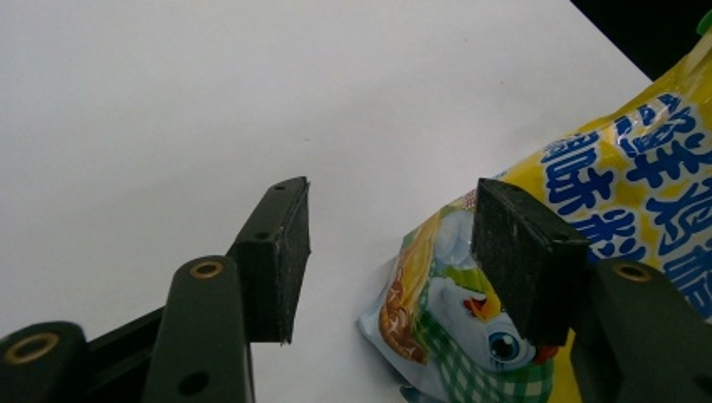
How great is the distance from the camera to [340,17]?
31.5 cm

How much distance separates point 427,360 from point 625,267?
10.6 centimetres

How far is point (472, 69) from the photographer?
35.1 cm

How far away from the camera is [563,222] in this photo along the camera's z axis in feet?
0.254

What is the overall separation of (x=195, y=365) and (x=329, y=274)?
0.509ft

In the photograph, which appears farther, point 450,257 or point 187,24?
point 187,24

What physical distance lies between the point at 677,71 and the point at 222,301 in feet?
0.534

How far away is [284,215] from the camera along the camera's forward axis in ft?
0.278

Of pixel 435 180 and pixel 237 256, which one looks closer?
pixel 237 256

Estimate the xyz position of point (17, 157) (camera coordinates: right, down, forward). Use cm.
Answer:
(-16.3, -2.1, 17.5)

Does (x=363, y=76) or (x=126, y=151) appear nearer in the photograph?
(x=126, y=151)

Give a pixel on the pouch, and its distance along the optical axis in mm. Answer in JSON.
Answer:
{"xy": [649, 183], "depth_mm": 112}

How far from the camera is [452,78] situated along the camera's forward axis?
332 mm

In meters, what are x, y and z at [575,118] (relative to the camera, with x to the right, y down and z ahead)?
(0.231, -0.086, 0.378)

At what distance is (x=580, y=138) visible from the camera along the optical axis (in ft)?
0.437

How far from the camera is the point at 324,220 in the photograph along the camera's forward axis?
0.717ft

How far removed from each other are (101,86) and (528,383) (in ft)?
0.833

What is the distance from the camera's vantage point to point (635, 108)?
0.128 m
